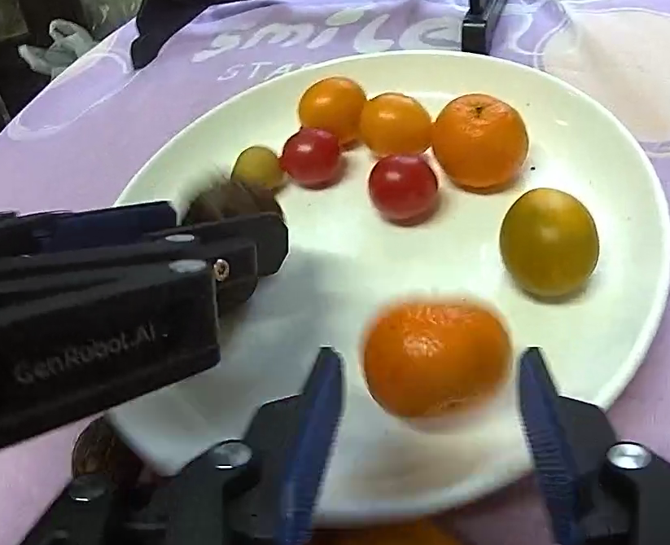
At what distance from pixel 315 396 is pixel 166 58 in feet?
1.453

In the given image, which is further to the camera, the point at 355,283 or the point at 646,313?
the point at 355,283

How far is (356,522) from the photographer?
0.124 m

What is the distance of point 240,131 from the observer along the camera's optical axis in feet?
0.937

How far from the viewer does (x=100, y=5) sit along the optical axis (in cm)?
129.3

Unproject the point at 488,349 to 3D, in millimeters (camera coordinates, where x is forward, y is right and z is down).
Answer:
(129, 40, 21)

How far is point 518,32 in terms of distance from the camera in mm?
319

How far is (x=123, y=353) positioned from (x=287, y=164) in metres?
0.186

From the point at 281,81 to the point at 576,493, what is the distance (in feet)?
0.908

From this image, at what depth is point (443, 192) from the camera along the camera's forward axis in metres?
0.233

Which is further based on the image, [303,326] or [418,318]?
[303,326]

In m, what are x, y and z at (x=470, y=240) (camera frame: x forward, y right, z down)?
(0.212, 0.059, -0.014)

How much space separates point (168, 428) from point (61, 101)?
0.413 metres

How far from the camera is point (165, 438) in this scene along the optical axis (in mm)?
161

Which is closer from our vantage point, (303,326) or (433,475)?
(433,475)

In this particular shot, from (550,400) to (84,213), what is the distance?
153 mm

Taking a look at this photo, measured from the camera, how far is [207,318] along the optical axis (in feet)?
0.297

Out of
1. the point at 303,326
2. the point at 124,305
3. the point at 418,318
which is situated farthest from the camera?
the point at 303,326

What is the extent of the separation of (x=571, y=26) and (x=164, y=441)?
35.4 cm

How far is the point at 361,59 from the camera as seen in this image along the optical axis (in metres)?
0.283

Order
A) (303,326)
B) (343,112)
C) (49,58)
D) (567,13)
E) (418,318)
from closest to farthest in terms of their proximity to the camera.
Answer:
1. (418,318)
2. (303,326)
3. (343,112)
4. (567,13)
5. (49,58)

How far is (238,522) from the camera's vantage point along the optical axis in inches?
2.74

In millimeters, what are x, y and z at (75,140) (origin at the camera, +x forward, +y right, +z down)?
(377, -226, -104)
